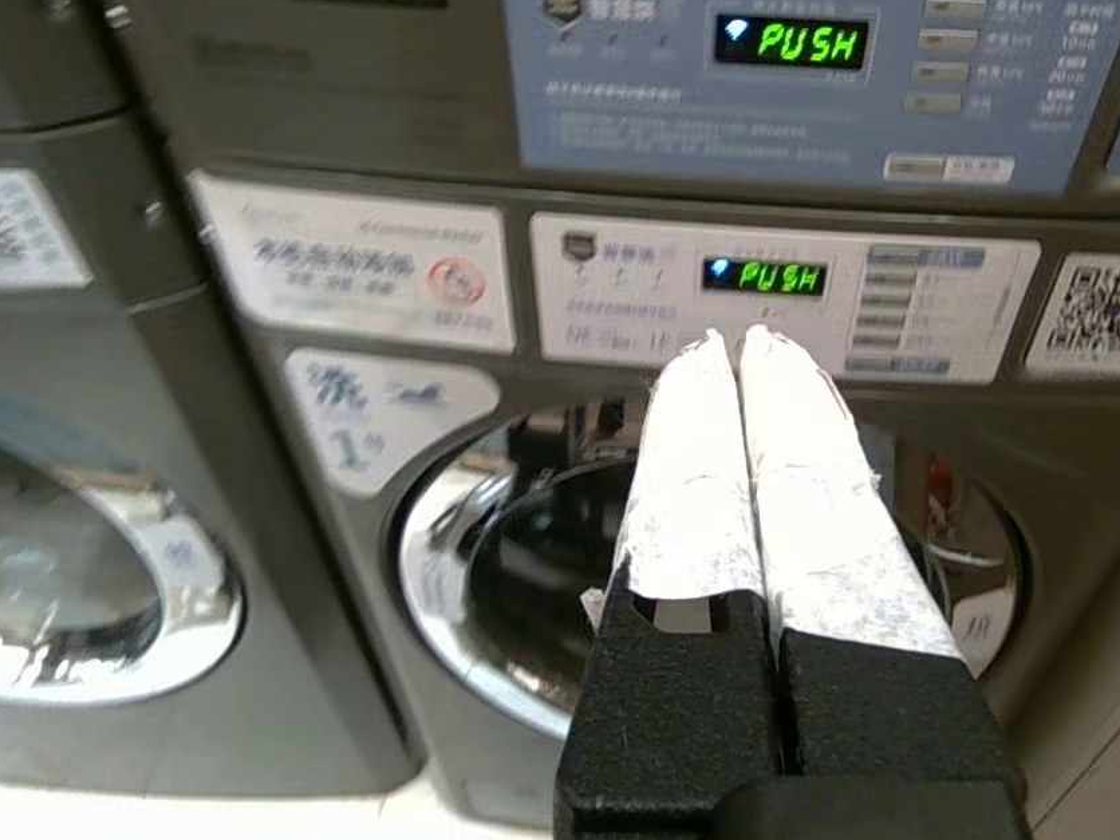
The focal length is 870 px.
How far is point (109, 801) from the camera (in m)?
1.179
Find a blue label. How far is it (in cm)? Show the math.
Location: (829, 79)
Opposite edges: (511, 66), (1099, 92)
Span in the image = √((1099 − 511)² + (92 − 66)²) = 589 px
Actual span ≈ 27.9 cm
Distance = focal length × actual span ÷ span in the image = 870 × 27.9 ÷ 589 = 41.2 cm
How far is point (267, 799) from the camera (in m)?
1.175
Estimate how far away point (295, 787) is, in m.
1.148
